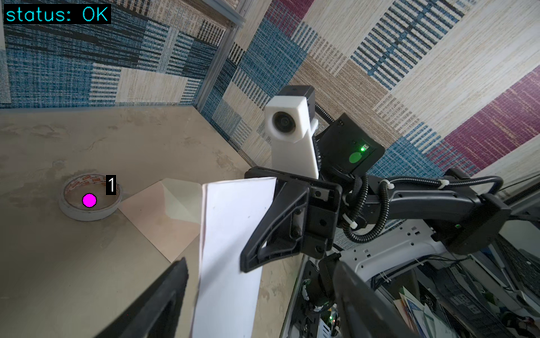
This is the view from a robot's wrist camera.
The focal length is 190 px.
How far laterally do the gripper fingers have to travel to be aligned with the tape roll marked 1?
About 32.8 centimetres left, I think.
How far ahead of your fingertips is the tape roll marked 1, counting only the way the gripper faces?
Still 24.2 centimetres.
